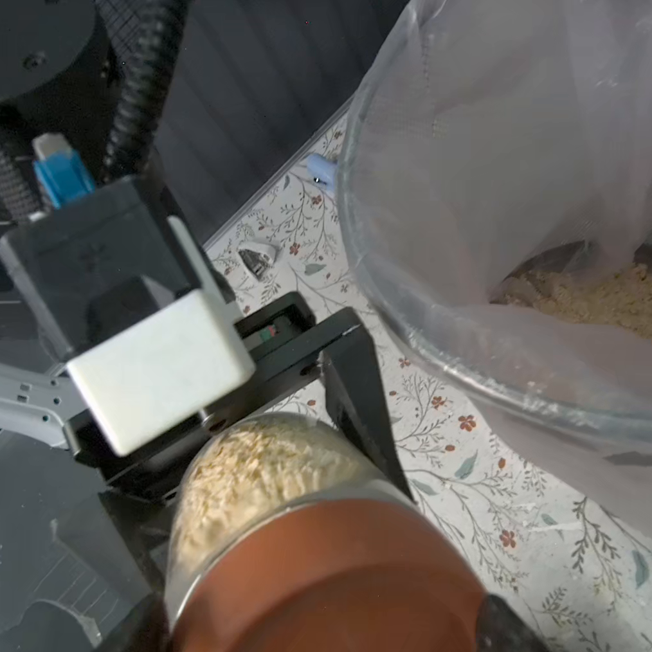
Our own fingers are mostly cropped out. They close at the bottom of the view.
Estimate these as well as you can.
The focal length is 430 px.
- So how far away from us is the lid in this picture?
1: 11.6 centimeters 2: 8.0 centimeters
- 2
